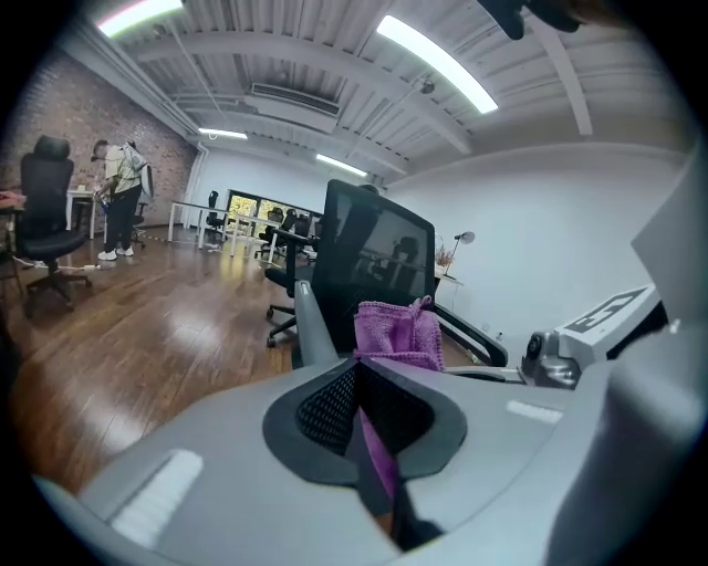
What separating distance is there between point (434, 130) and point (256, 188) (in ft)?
14.84

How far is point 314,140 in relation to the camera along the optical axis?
132.55 inches

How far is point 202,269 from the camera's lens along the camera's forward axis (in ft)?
5.56

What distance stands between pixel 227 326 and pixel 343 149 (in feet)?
14.18

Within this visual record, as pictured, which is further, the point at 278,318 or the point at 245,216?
the point at 245,216

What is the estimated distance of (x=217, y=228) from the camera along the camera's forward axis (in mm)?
3796

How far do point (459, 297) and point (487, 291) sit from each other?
0.39 meters

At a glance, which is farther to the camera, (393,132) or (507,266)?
(393,132)

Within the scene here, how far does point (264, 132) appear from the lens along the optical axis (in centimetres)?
313.2

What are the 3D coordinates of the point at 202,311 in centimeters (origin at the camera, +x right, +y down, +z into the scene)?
(-117.3, 25.9, 102.5)

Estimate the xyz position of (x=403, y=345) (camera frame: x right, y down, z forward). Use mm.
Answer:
(37, 51, 118)

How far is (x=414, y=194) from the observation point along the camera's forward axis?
326.4cm

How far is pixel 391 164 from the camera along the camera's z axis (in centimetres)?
320.9

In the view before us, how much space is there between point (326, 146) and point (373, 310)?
4.79m

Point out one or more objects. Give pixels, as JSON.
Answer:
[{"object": "person", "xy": [118, 199]}]

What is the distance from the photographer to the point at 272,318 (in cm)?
130.1

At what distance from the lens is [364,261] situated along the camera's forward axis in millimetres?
504
